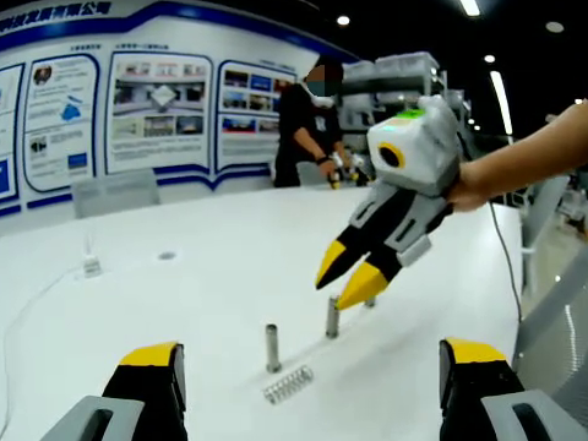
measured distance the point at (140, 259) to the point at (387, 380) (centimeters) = 51.0
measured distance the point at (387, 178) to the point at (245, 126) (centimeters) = 239.4
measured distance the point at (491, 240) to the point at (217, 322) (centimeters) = 77.1
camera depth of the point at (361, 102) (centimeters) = 319.9
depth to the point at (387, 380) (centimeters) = 21.8
